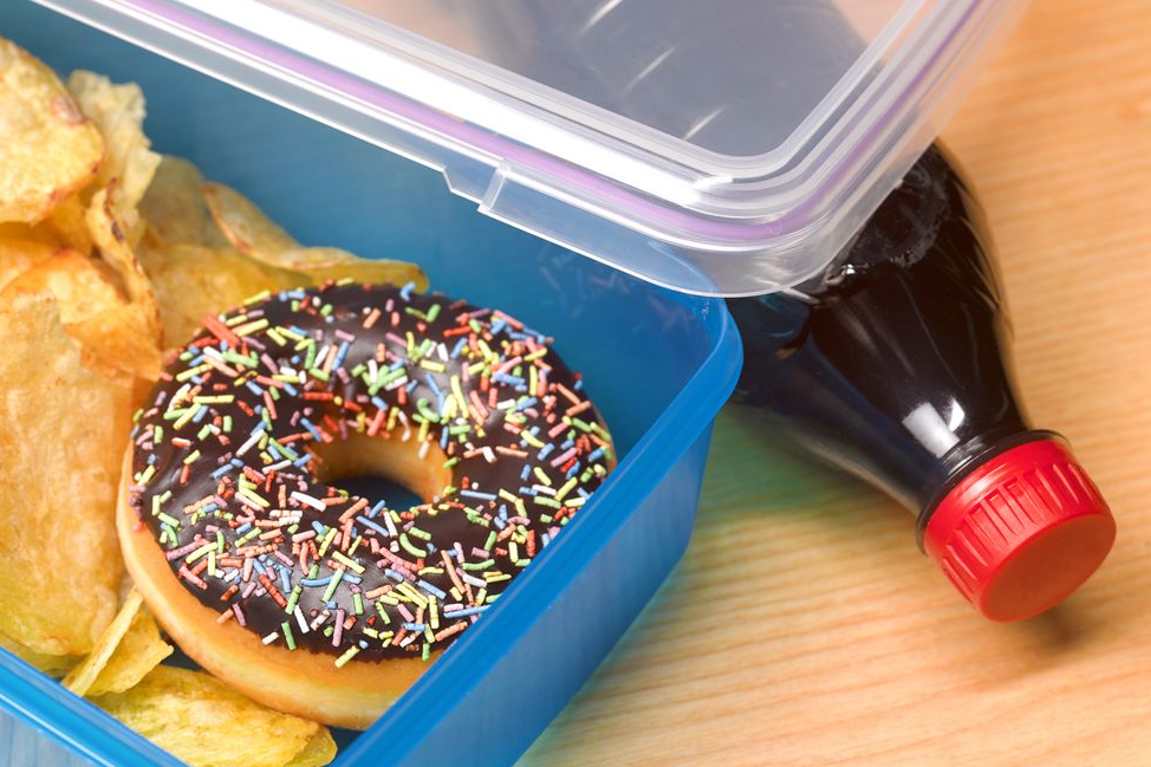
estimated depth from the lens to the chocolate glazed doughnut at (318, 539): 409 mm
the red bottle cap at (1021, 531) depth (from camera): 394 mm
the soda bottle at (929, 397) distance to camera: 417 mm
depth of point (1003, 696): 422 mm
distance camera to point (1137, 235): 490 mm
